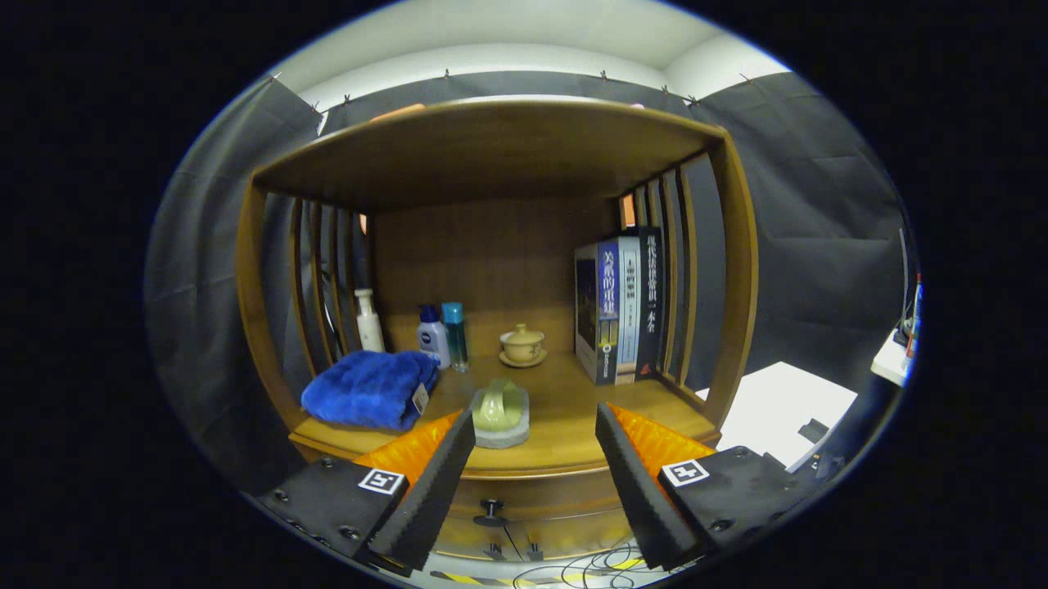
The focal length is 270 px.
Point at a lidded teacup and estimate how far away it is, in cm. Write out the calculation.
Pixel: (522, 343)
Opposite edges: (501, 344), (544, 347)
Size in pixels = sqrt((544 - 501)^2 + (347 - 344)^2) = 43 px
True size ≈ 8.2 cm
Distance = focal length * true size / size in pixels = 270 * 8.2 / 43 = 51.5 cm
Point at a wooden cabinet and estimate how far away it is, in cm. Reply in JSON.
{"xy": [491, 155], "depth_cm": 30.6}
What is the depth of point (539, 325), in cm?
59.8
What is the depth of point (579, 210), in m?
0.553
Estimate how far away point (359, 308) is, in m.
0.456
